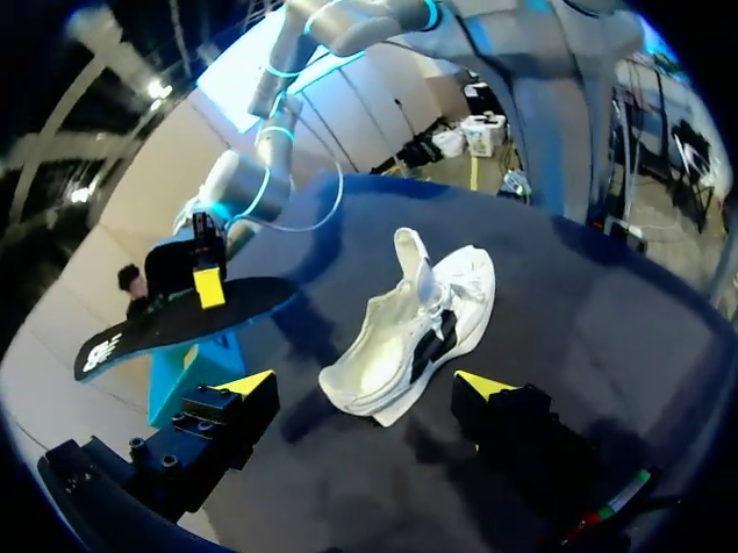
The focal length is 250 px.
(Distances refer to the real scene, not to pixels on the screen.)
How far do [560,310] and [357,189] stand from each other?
26.03 inches

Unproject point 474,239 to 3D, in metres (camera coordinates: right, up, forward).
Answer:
(0.191, 0.067, 0.414)

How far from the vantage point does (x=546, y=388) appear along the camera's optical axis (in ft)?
0.719

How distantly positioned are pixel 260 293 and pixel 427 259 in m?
0.155

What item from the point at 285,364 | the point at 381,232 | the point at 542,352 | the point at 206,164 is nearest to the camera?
the point at 542,352

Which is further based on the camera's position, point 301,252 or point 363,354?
point 301,252

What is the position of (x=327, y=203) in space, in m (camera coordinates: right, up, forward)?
(-0.141, 0.246, 0.798)

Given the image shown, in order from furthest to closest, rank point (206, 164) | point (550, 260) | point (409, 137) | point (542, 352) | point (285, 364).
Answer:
point (409, 137), point (206, 164), point (285, 364), point (550, 260), point (542, 352)

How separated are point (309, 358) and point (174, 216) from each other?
2.337 meters

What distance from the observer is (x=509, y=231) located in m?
0.385

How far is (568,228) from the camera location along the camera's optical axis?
320 millimetres

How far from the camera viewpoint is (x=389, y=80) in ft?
6.515

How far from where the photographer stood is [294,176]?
209.3 centimetres

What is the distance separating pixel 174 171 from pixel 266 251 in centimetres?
182.1

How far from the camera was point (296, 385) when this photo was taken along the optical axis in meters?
0.403

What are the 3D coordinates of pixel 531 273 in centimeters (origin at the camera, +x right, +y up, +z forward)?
(25.1, 0.6, 32.0)

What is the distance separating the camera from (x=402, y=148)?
238.9 cm

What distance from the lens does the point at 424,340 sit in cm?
26.2

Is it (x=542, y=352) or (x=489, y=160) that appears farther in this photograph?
(x=489, y=160)

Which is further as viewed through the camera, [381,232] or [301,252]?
[301,252]

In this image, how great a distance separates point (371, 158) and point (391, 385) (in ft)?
8.178

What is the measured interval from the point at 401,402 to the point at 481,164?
7.076ft

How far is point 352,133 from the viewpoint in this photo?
211.3cm
